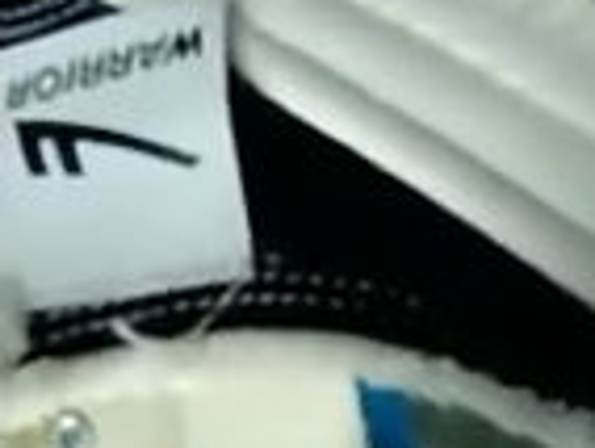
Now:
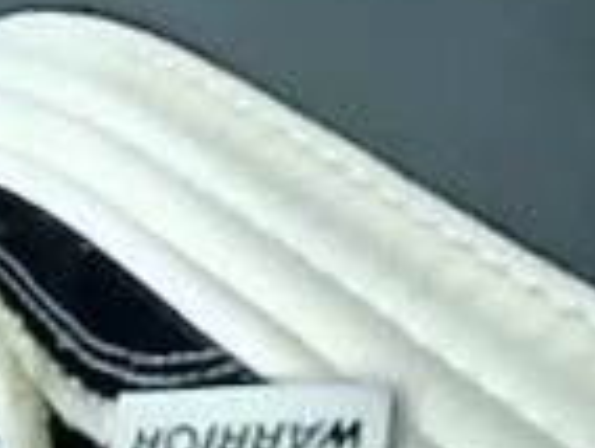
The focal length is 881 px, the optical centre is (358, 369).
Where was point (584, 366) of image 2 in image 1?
out of view
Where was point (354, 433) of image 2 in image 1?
[195, 39]
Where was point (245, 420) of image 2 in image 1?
[99, 50]
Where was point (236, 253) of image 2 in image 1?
out of view
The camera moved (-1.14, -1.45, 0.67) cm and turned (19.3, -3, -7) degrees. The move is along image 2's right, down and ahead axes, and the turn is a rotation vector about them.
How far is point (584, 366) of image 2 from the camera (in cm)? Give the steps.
In image 1: out of view, so can't triangulate
Depth ≈ 9.8 cm
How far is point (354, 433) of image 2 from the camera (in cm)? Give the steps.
In image 1: (195, 39)
Lens distortion: too large to triangulate
Depth ≈ 9.6 cm
